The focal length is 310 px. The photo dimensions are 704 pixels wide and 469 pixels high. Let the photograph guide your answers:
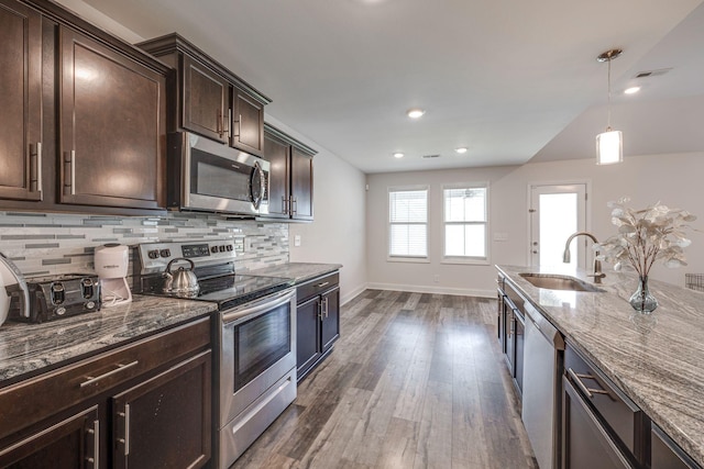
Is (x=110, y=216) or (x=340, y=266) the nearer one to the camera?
(x=110, y=216)

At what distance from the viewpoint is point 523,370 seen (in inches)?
80.6

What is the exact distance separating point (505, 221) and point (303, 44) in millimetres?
4937

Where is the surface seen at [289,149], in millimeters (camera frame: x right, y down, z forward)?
(-577, -786, 2877)

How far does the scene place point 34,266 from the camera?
139cm

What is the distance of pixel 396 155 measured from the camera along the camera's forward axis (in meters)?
4.88

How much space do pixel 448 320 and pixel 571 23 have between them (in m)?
3.51

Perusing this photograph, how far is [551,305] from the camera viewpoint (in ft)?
5.20

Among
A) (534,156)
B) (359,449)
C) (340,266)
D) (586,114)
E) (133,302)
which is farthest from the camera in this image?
(534,156)

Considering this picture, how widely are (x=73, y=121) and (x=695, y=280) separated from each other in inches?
296

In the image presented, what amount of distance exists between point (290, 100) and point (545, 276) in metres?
2.72

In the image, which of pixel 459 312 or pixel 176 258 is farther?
pixel 459 312

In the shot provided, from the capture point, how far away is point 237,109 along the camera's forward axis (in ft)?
6.77

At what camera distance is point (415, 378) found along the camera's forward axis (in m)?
2.66

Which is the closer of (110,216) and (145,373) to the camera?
(145,373)

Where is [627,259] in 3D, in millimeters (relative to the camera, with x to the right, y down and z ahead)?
(1307, 120, 1470)

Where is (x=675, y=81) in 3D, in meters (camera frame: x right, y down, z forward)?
(3.07, -1.45, 2.94)

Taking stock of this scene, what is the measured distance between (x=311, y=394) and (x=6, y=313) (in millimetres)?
1858

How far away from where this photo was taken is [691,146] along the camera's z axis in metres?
4.69

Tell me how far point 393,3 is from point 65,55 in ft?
4.82

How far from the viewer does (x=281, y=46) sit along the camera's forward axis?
77.0 inches

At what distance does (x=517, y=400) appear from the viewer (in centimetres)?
231

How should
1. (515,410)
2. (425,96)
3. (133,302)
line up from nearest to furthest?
(133,302) → (515,410) → (425,96)
